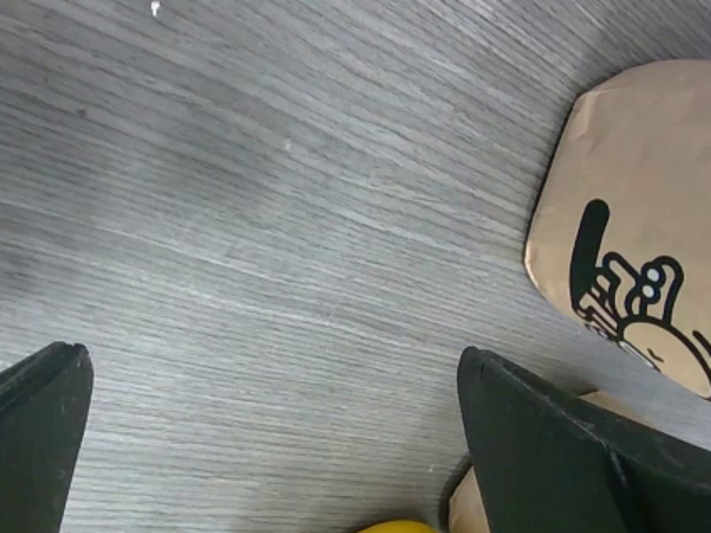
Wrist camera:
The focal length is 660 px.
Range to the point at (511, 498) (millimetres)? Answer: The depth is 119mm.
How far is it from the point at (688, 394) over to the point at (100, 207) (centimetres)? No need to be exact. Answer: 33cm or so.
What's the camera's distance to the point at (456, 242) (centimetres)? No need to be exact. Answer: 23cm from the camera.
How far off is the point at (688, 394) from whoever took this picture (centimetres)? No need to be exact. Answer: Depth: 37cm.
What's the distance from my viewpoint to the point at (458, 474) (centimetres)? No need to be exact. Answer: 29cm or so.
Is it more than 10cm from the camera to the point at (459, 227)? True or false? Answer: true
